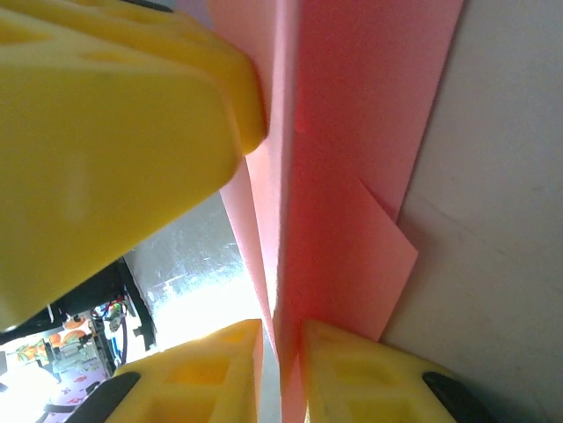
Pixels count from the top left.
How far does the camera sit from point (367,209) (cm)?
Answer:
6.7 cm, roughly.
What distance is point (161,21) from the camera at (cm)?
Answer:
I'd estimate 7.0 cm.
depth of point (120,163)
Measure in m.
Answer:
It's roughly 0.042 m from the lens.
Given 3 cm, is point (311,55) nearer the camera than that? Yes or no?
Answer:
no
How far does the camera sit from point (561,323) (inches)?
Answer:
I'd estimate 1.8 in.
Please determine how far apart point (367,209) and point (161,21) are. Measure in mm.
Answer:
Looks like 56 mm.
